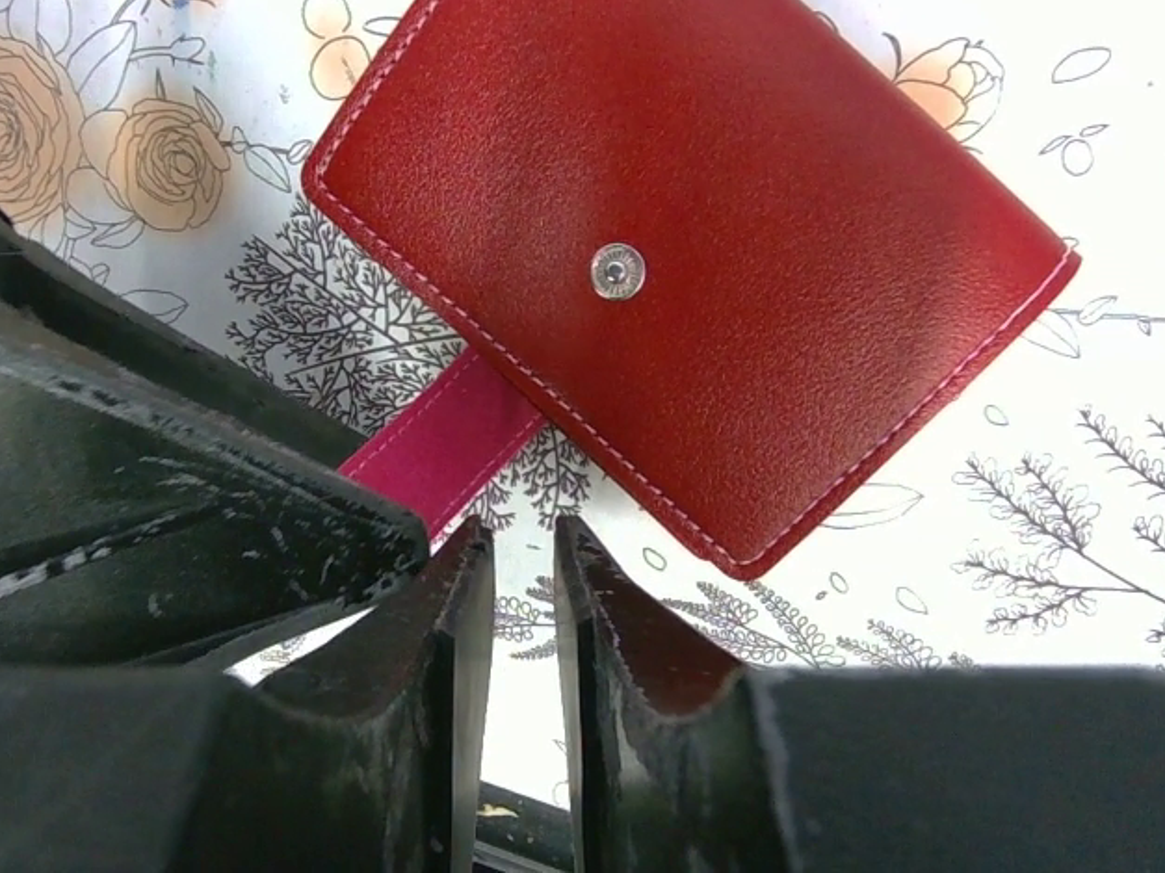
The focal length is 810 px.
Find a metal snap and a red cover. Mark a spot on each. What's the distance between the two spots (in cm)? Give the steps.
Metal snap: at (615, 264), depth ≈ 12.6 cm
Red cover: at (576, 116), depth ≈ 12.3 cm
Difference in the image plane ≈ 2.3 cm
Depth difference = 12.6 − 12.3 = 0.3 cm
Straight-line distance = √(difference in the image plane² + depth difference²) = √(2.3² + 0.3²) = 2.3 cm
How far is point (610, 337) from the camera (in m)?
0.129
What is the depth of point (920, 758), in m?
0.031
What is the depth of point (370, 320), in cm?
16.0
